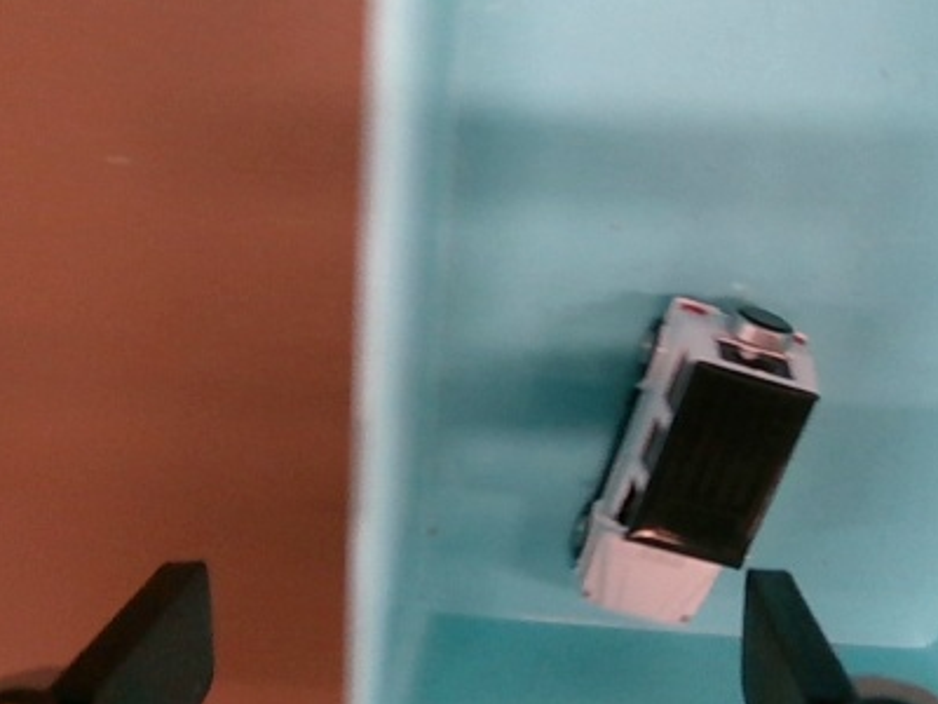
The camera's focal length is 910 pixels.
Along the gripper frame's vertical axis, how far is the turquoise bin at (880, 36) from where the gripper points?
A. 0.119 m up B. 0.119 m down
A.
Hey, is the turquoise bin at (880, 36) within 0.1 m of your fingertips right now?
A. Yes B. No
B.
